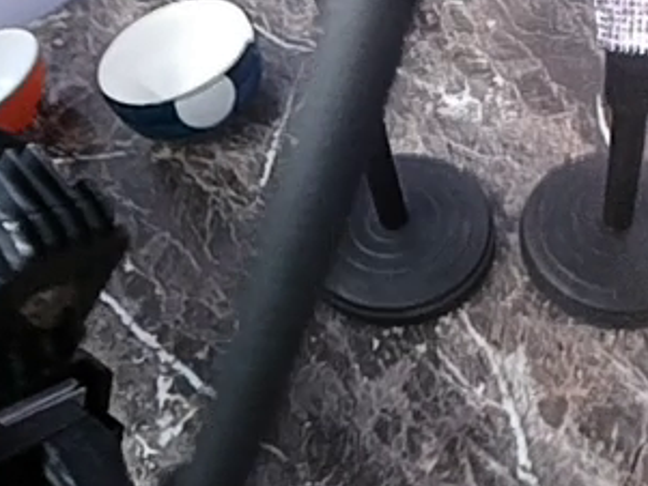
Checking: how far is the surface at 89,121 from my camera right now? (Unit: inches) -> around 22.2 inches
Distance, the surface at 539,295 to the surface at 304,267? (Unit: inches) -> around 12.8 inches
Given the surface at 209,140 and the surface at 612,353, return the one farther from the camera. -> the surface at 209,140
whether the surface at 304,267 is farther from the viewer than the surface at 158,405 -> no
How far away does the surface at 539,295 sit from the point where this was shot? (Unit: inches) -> around 15.4 inches
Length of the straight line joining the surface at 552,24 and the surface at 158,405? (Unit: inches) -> around 14.9 inches
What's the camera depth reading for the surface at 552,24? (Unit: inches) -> around 20.1 inches
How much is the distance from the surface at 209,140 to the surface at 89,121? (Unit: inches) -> around 4.7 inches
